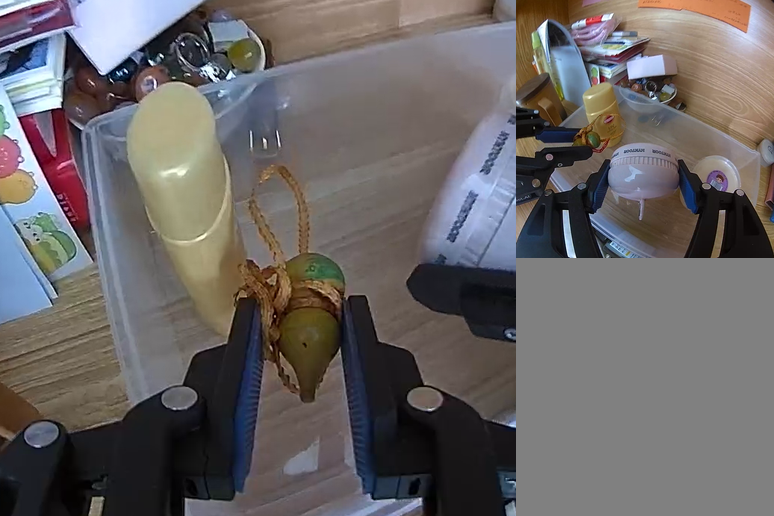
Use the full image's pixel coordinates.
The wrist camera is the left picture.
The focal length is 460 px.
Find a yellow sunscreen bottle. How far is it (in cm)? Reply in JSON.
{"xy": [190, 191], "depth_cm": 11.5}
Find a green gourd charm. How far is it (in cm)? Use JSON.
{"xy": [310, 334], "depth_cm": 11.0}
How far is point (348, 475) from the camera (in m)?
0.15
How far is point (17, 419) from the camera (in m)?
0.10
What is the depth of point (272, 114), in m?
0.20
